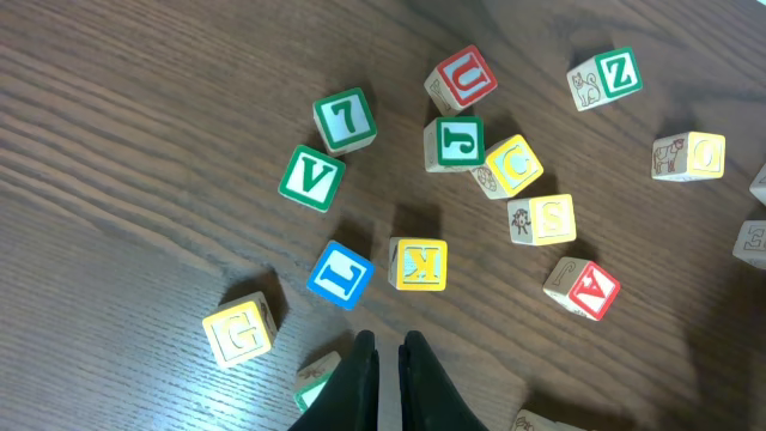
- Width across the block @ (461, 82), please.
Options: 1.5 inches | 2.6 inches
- 1.5 inches
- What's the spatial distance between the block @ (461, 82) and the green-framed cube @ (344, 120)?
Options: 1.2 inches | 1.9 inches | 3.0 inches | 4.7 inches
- 3.0 inches
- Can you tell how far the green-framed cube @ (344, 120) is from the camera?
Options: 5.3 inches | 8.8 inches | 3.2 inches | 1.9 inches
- 8.8 inches
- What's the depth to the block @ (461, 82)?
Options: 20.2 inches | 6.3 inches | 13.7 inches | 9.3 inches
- 9.3 inches
